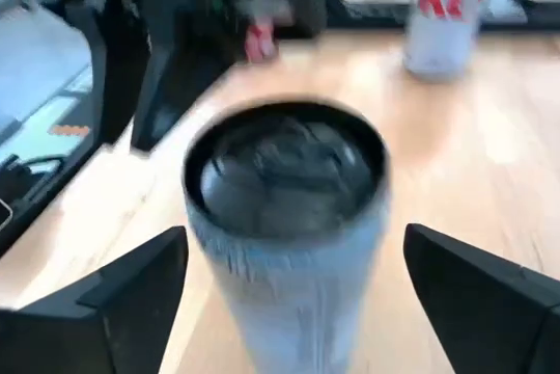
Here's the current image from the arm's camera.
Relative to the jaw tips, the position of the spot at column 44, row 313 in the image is lower.
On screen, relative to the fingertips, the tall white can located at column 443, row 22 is higher.
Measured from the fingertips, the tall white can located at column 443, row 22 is 33 cm away.
